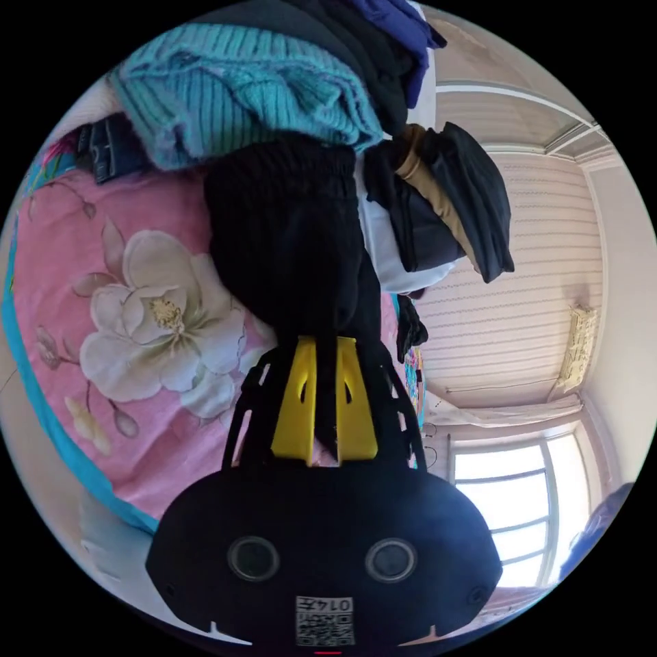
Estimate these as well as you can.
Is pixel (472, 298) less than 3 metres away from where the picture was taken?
yep
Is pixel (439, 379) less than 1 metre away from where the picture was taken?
nope
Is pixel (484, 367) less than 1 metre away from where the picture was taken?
nope
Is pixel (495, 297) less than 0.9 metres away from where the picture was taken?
nope
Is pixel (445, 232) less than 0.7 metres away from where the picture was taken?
yep
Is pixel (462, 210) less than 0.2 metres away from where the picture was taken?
nope
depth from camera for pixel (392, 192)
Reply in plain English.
Estimated at 0.24 metres.
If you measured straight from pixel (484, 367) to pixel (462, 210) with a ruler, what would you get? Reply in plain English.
Straight line: 2.52 metres.
